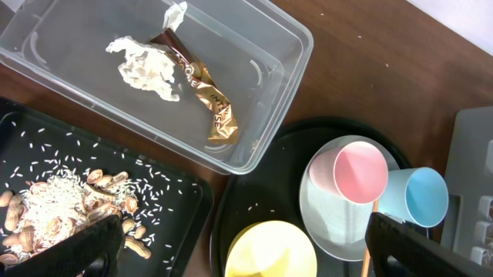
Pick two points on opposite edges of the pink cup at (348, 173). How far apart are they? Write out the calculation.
Actual size ≈ 7.5 cm
Edge pixels: (339, 196), (362, 141)
Apparent size = √((362 - 339)² + (196 - 141)²) = 60 px
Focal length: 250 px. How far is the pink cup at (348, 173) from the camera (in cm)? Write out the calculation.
Distance from the camera = focal length · actual size / apparent size = 250 · 7.5 / 60 = 31.2 cm
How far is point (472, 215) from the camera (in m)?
0.395
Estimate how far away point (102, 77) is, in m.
0.319
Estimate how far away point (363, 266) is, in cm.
38.9
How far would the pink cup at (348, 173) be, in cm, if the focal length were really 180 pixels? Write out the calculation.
Distance from the camera = focal length · actual size / apparent size = 180 · 7.5 / 60 = 22.5 cm
